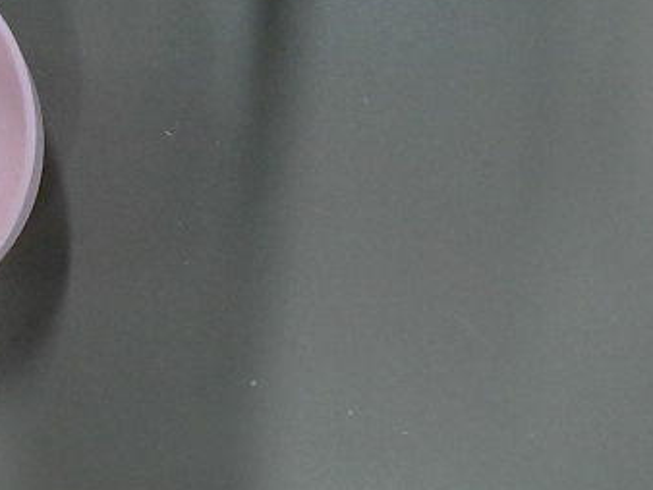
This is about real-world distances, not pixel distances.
The segment joining point (95, 276) and point (547, 195) has a length of 178 millimeters.
Point (308, 296) and point (283, 245) are 22 millimeters apart.
The image puts point (329, 251) at a depth of 347 millimeters.
Relative to the camera, point (547, 195) sits at a depth of 345 millimeters.
In camera coordinates, point (511, 465) has a depth of 340 millimeters.
